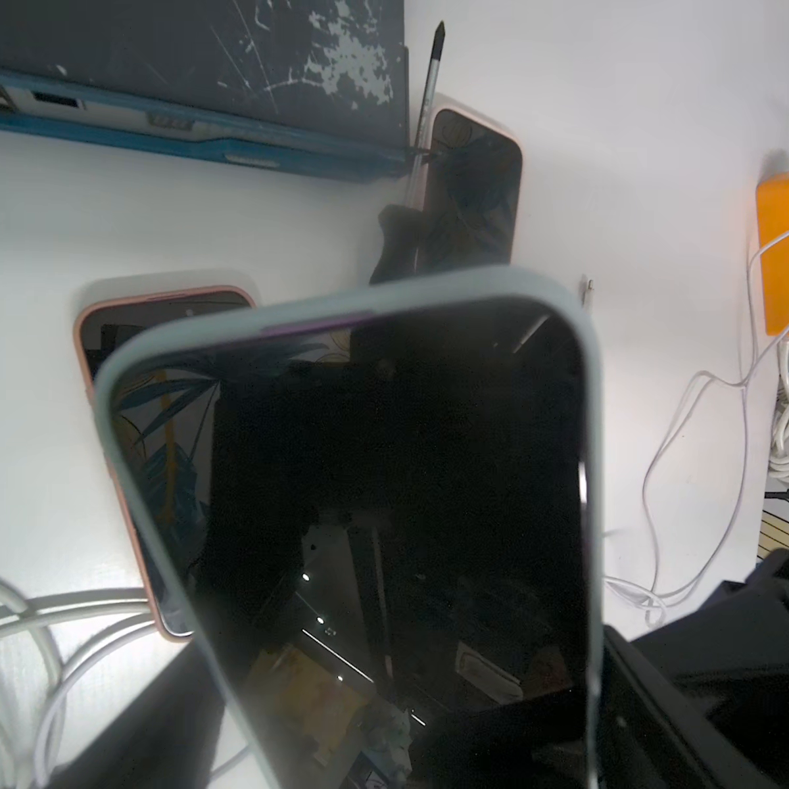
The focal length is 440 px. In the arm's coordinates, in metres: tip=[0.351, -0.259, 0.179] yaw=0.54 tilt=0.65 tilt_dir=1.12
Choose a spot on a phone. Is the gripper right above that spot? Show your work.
Phone: at (110, 321)
Spot straight below the gripper: (240, 462)
Error right in the image ≈ -0.051 m
Error up in the image ≈ 0.067 m
Image right, in the arm's axes = (cos(yaw), sin(yaw)) = (cos(0.54), sin(0.54)) = (0.858, 0.514)
Image up, in the arm's axes = (-sin(yaw), cos(yaw)) = (-0.514, 0.858)
Move = error right × image right + error up × image up = -0.051 × (0.858, 0.514) + 0.067 × (-0.514, 0.858) = (-0.078, 0.031) m
Target = tip + move = (0.351, -0.259) + (-0.078, 0.031) = (0.273, -0.228) m
Length of the move = √((-0.078)² + 0.031²) = 0.084 m
Lined up (within 0.02 m)? 0.084 ≥ 0.02, so no
